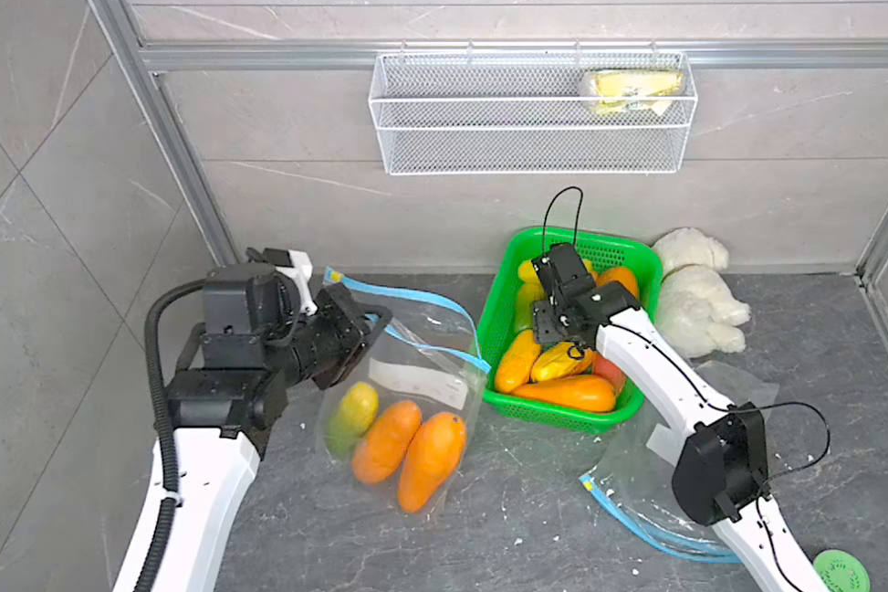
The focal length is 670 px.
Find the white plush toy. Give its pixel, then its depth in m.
(703, 314), 1.024 m
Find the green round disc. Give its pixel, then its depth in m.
(851, 586), 0.822 m
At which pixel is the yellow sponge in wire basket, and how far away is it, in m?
(617, 91), 0.869 m
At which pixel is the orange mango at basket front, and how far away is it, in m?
(596, 395), 0.962 m
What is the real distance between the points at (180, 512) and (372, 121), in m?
0.591
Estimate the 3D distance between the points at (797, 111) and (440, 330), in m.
0.655
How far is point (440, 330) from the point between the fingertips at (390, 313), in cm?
8.2
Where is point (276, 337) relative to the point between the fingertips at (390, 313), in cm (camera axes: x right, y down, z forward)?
-7.0, 2.5, -15.8
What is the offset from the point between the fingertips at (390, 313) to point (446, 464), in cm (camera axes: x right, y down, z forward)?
4.9, 19.8, 13.6
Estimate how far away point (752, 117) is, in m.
1.029
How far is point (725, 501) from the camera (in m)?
0.733
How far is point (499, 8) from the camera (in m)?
0.895
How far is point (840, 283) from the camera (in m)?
1.227
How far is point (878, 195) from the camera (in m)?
1.134
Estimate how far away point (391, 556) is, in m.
0.896
